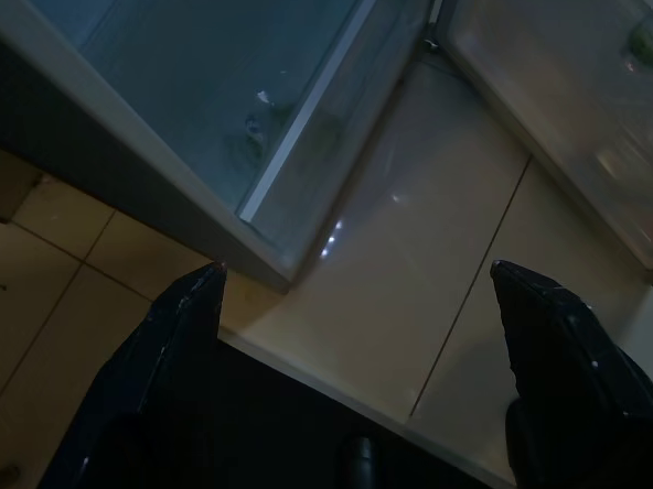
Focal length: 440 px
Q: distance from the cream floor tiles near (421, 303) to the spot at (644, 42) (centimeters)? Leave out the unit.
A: 48.2
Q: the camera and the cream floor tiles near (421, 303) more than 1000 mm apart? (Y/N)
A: N
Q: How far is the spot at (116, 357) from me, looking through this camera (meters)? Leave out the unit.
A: 0.072
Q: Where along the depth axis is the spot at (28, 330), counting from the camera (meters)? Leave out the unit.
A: 0.791
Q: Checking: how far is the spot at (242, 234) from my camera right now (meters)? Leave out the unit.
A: 0.354
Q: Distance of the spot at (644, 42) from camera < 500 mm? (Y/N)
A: Y
